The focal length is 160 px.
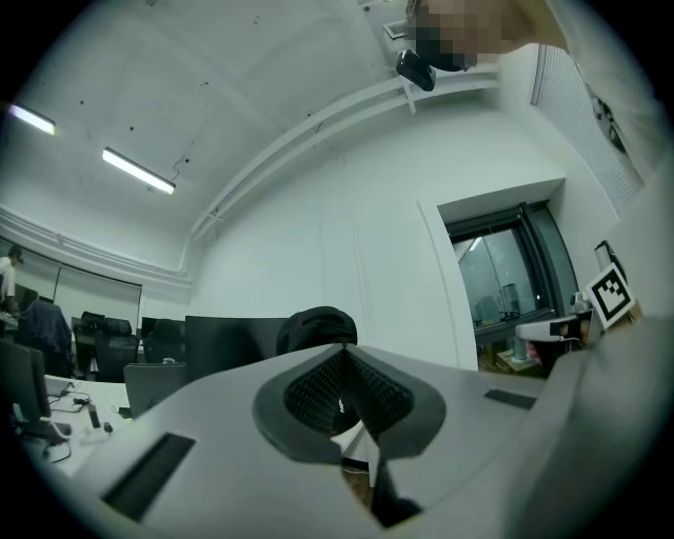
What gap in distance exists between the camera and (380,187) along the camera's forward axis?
3.761 feet

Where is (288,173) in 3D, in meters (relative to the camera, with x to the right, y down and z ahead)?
(-0.671, -1.244, 1.841)

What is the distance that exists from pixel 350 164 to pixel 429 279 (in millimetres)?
1252

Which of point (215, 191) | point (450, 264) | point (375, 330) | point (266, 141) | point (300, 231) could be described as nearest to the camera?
point (450, 264)

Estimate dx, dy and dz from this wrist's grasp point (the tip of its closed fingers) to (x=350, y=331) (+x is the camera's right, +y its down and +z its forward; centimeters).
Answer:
(3.1, 17.7, 44.8)

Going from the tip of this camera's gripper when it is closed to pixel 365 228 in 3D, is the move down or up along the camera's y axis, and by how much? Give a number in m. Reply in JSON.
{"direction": "up", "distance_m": 0.337}

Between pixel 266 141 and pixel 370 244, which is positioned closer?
pixel 370 244

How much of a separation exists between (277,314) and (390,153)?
1739 mm

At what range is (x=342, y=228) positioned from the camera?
1212 millimetres

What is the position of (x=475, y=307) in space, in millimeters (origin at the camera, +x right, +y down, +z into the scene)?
(998, 292, 941)

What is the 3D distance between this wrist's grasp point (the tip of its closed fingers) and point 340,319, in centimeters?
44.8

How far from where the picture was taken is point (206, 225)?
2204 millimetres

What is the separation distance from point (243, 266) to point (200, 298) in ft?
5.102

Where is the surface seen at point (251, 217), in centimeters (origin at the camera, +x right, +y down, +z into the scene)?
(-122.3, -70.7, 198.3)

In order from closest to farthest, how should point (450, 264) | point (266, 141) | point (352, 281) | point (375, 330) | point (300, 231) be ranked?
point (450, 264) < point (375, 330) < point (352, 281) < point (300, 231) < point (266, 141)

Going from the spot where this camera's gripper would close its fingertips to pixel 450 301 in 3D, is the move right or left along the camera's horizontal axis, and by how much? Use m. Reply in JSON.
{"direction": "right", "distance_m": 0.586}

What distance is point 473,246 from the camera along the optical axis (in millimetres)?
1018

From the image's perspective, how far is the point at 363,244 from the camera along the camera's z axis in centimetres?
109.5

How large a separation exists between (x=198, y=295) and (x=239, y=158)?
250.3 centimetres

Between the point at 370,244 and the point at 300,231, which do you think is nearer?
the point at 370,244

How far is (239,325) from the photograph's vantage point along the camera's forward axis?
62.3cm

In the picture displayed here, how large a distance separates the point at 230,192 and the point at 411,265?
223.4 cm

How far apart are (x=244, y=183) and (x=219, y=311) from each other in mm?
1721

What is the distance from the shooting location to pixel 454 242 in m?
1.086

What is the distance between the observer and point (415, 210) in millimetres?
976

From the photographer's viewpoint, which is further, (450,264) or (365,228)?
(365,228)

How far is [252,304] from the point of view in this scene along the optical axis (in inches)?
59.73
